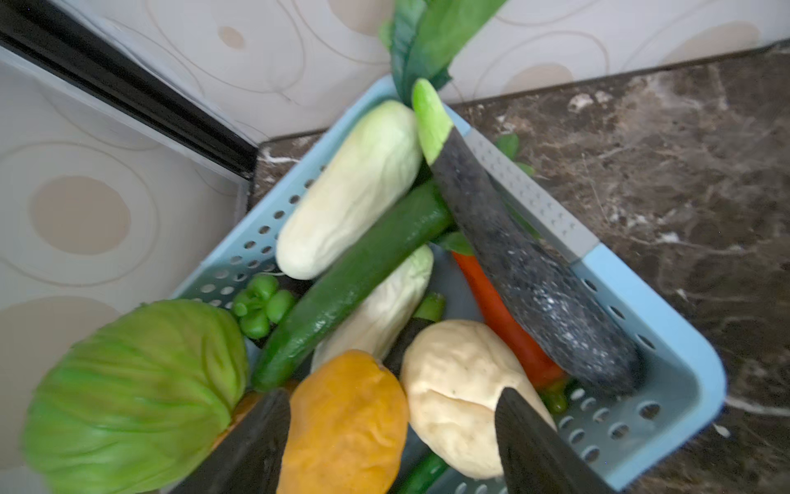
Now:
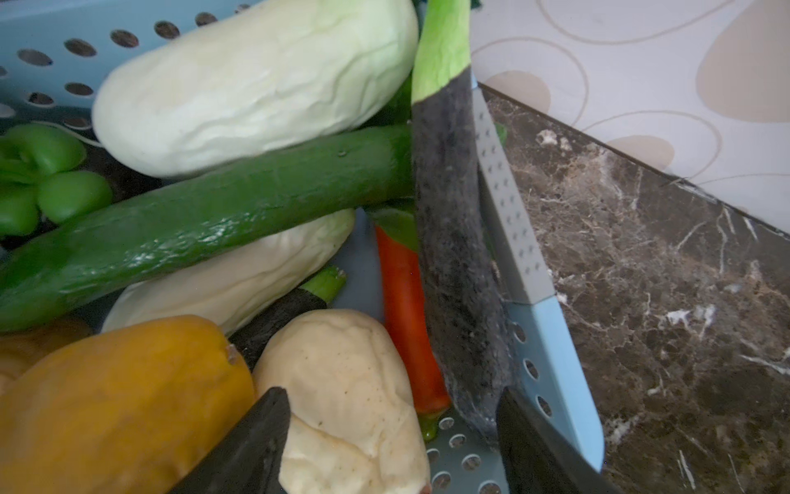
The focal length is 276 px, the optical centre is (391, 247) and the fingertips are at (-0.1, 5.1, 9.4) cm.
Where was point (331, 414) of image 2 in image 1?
[460, 385]
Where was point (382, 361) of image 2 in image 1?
[489, 345]
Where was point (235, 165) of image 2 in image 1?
[347, 252]
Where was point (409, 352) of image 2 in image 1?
[512, 336]
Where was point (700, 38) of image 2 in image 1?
out of view
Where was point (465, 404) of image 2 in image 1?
[564, 360]
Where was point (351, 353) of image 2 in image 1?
[463, 342]
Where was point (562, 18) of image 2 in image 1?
[536, 16]
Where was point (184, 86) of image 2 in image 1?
[311, 223]
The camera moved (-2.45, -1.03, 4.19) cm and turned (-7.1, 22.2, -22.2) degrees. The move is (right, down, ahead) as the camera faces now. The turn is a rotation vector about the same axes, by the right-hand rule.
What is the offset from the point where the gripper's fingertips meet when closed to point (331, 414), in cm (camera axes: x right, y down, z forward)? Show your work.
In image 1: (460, 385)
Lens distortion: small
Corrected for the turn = (460, 385) rotated by (7.1, -22.2, 22.2) degrees = (304, 341)
Shift in y = 341 - 414 = -73 px
Pixels from centre = 341 - 247 = 94 px
Depth = (focal length × move down - pixels from centre × move ahead) / shift = (276 × (-1.03) - 94 × 4.19) / (-73) = (-284.28 - 393.86) / (-73) = -678.14 / (-73) = 9.3 cm
Right of the camera ≈ -2.0 cm
Down from the camera ≈ 5.2 cm
From the fingertips = (right, down, depth) - fingertips = (-2.0, 5.2, 9.3) - (-0.1, 5.1, 9.4) = (-1.9, 0.1, -0.1) cm
Is that point where the fingertips would close? yes
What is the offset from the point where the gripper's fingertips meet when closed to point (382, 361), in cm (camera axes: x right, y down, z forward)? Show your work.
In image 1: (489, 345)
Lens distortion: small
Corrected for the turn = (489, 345) rotated by (7.1, -22.2, 22.2) degrees = (345, 313)
Shift in y = 313 - 361 = -48 px
Pixels from centre = 313 - 247 = 66 px
Depth = (focal length × move down - pixels from centre × move ahead) / shift = (276 × (-1.03) - 66 × 4.19) / (-48) = (-284.28 - 276.54) / (-48) = -560.82 / (-48) = 11.7 cm
Right of the camera ≈ -0.4 cm
Down from the camera ≈ 4.5 cm
From the fingertips = (right, down, depth) - fingertips = (-0.4, 4.5, 11.7) - (-0.1, 5.1, 9.4) = (-0.3, -0.6, 2.3) cm
Is that point where the fingertips would close? no
